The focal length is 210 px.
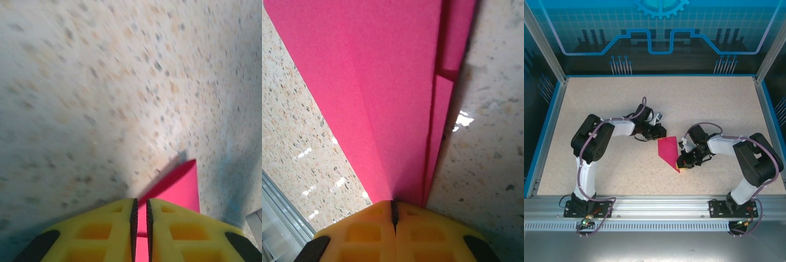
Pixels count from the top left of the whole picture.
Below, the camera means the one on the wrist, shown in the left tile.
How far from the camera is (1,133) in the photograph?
0.06 meters

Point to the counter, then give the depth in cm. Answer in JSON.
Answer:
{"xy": [73, 98], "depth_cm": 7.1}

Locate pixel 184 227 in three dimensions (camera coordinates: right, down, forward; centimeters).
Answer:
(1.8, 3.2, 6.9)

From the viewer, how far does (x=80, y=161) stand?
0.252 ft

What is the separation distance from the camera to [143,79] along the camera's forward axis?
9.3cm

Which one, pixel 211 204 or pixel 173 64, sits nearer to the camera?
pixel 173 64

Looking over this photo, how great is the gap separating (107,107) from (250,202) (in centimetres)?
24.5

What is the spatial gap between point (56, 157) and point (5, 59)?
0.106ft

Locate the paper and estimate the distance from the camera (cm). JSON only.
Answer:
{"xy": [179, 185], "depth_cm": 11.6}

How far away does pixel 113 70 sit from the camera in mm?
81

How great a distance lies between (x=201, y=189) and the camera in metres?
0.15

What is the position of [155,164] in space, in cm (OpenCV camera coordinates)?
(1.3, 1.7, 10.8)

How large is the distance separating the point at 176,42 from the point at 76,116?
0.07 metres

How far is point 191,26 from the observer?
0.11m

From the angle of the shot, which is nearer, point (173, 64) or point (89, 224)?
point (89, 224)

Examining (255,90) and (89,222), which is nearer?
(89,222)

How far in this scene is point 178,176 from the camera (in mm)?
117

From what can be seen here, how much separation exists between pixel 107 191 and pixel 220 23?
0.12 metres

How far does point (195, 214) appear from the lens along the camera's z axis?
0.236 feet
